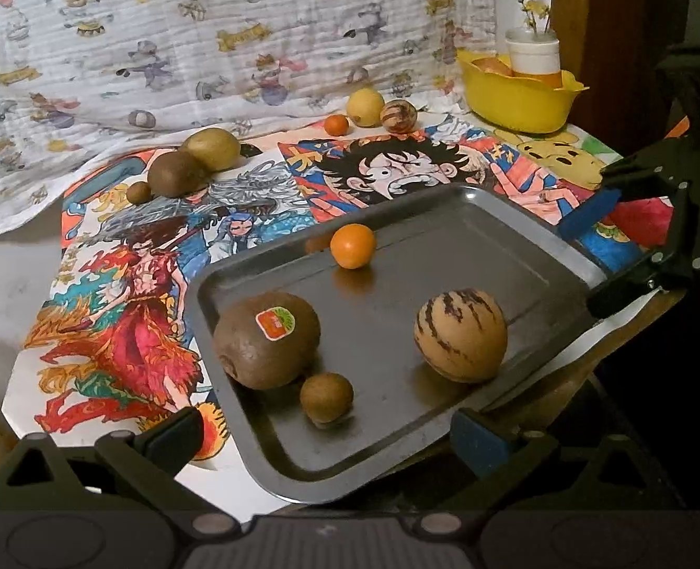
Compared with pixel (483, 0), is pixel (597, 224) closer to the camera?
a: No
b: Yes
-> b
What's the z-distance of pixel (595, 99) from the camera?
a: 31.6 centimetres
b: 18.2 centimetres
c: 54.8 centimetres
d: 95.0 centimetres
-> c
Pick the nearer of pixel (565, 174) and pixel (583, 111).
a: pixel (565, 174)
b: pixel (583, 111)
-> a
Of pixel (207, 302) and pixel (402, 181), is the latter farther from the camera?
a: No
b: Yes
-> b
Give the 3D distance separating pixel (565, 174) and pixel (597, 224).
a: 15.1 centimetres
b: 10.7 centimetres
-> a
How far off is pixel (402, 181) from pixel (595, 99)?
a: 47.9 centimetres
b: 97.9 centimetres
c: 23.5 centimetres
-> a
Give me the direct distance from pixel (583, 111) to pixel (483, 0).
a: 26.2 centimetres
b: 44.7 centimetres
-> a
